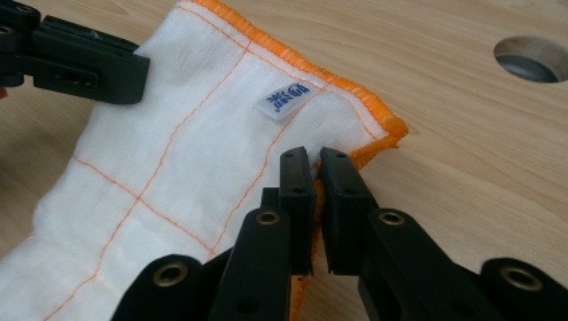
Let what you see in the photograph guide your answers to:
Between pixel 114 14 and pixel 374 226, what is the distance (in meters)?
0.311

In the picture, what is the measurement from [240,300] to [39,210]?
0.544ft

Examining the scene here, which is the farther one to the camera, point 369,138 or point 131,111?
point 131,111

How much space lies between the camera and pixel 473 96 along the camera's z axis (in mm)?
186

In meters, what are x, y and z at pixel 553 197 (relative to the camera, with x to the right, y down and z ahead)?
(0.137, 0.019, 0.147)

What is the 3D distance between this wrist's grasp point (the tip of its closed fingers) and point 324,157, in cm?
2.3

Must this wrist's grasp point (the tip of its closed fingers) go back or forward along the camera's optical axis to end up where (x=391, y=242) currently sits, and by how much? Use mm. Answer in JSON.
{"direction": "back", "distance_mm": 50}

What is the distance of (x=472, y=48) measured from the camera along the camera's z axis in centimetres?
21.1

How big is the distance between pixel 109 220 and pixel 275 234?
0.105 m

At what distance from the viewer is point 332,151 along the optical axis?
9.4 cm

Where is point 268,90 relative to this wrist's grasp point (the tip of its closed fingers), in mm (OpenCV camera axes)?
(-15, -34, 3)

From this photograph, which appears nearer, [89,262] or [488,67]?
[89,262]

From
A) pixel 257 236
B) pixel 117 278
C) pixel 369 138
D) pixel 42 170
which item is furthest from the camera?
pixel 42 170

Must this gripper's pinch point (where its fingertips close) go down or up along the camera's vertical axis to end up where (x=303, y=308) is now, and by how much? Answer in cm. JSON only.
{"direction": "down", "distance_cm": 5.9}

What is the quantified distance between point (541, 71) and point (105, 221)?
0.298 metres

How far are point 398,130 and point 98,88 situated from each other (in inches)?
5.23

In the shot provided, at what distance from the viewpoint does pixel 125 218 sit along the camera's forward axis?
5.05 inches

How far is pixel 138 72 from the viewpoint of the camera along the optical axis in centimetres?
12.0

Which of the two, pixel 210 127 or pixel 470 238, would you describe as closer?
pixel 210 127

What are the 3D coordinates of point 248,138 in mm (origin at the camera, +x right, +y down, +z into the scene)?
(-13, -8, 109)

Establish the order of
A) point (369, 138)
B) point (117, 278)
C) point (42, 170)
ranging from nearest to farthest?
point (369, 138) < point (117, 278) < point (42, 170)

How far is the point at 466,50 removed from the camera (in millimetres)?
210

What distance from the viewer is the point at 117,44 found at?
13.5 cm

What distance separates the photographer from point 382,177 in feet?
0.525

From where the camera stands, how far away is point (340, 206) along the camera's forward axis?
73mm

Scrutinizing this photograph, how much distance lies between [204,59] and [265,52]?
0.089 feet

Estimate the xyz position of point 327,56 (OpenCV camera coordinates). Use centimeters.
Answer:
(3.3, -7.7, 21.7)
